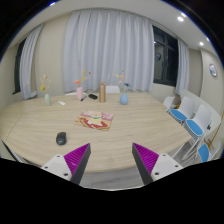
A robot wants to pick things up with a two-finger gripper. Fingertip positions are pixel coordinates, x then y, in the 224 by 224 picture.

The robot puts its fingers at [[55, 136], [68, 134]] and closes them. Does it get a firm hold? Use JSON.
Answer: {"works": true}

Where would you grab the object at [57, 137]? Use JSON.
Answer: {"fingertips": [[55, 139], [68, 137]]}

